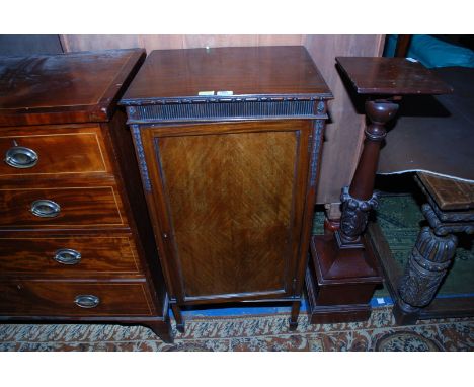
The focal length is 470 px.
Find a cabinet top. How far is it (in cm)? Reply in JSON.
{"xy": [226, 76], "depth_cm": 147.1}
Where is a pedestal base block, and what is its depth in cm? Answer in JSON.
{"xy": [340, 281], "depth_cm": 188.4}
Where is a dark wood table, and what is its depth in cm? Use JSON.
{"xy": [347, 245], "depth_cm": 188.5}
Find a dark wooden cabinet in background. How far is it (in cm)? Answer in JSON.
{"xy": [230, 168], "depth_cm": 148.7}
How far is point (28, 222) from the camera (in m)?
1.562
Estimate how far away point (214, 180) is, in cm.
150.6
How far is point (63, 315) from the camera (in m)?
1.857
